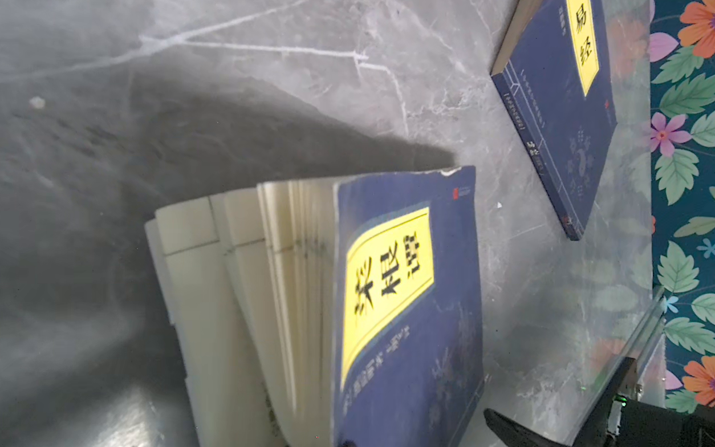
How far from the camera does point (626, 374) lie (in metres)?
0.480

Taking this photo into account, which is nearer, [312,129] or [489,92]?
[312,129]

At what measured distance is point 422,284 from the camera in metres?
0.155

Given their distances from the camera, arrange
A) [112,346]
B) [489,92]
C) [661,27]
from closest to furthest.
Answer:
[112,346] < [489,92] < [661,27]

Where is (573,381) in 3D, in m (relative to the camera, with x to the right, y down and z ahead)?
(0.209, 0.146, 0.386)

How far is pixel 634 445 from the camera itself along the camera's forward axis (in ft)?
1.334

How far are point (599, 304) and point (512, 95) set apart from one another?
0.283m

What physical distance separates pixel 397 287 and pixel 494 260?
0.533 ft

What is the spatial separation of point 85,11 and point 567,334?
1.347 ft

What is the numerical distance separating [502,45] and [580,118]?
0.406 ft

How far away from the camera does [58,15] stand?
100 mm

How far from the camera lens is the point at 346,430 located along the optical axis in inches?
3.99

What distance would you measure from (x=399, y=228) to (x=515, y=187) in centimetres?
18.9

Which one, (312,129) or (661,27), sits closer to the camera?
(312,129)

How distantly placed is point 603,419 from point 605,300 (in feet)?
0.394

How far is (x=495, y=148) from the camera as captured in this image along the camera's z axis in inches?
10.68

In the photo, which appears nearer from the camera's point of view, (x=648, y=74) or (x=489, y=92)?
(x=489, y=92)

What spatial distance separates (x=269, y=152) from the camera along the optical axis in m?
0.146

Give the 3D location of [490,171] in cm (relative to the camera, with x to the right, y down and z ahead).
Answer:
(8.7, -3.1, 26.7)

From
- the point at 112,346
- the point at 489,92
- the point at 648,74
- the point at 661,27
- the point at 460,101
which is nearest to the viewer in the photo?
the point at 112,346

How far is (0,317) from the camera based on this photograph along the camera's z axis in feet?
0.293

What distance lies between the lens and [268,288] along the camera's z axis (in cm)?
8.5

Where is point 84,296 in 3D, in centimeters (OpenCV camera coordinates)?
(-7.9, 2.0, 10.2)
